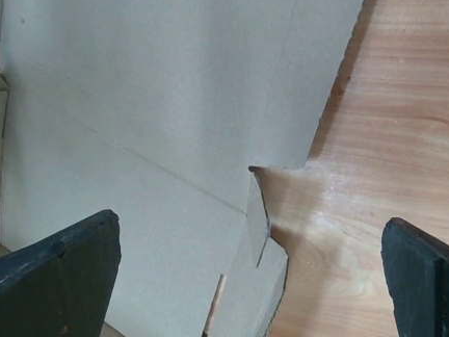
Question: Does the thin cardboard near <179, 20> lie closer than 8.2 centimetres to the tips of the claw? Yes or no?
Answer: no

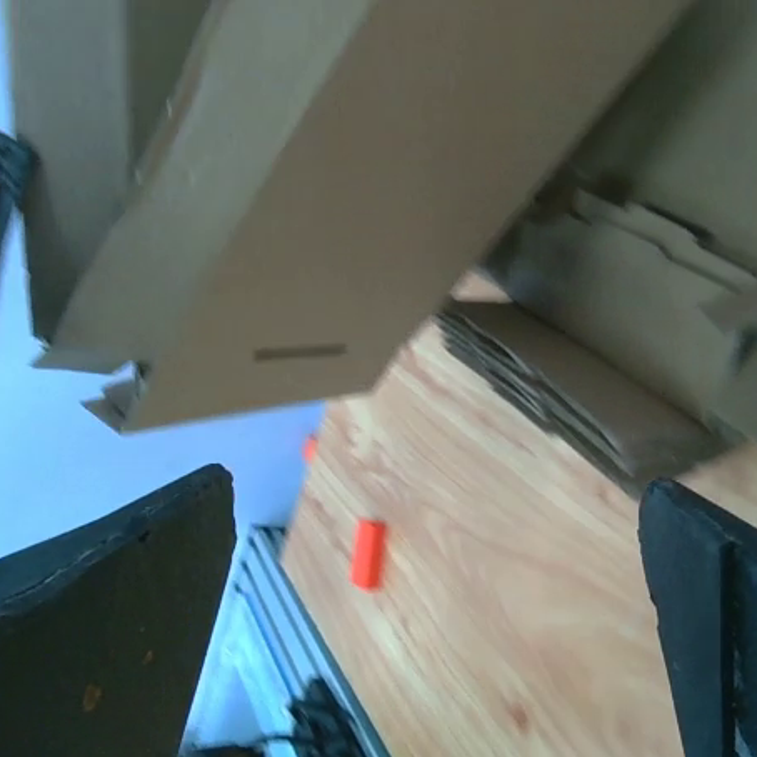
Question: Does the thin cardboard near <282, 229> lie closer than 20 centimetres to the tips of the claw? Yes or no?
Answer: yes

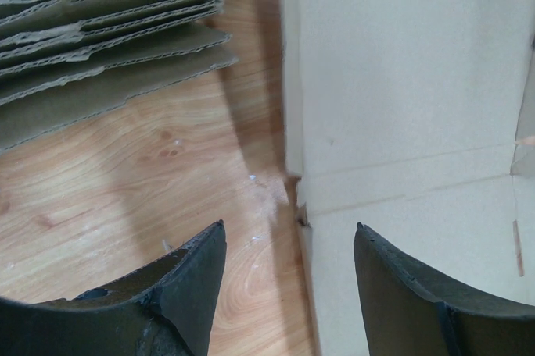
Question: Does the thin cardboard near <419, 89> lie closer than 22 centimetres to the tips of the claw? Yes or no?
Answer: yes

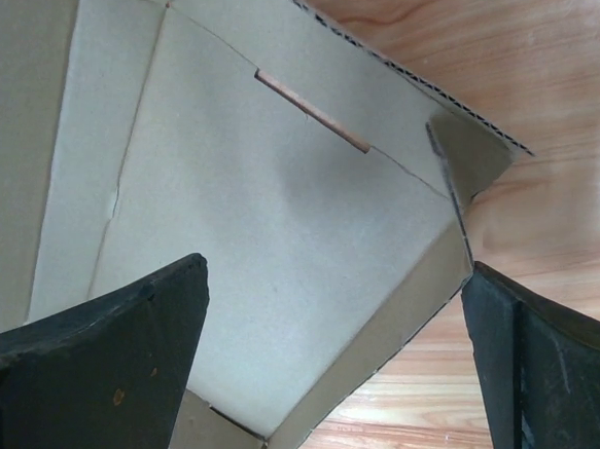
Question: Does the paper box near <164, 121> lie closer than 14 centimetres to the tips of the claw? Yes or no?
Answer: yes

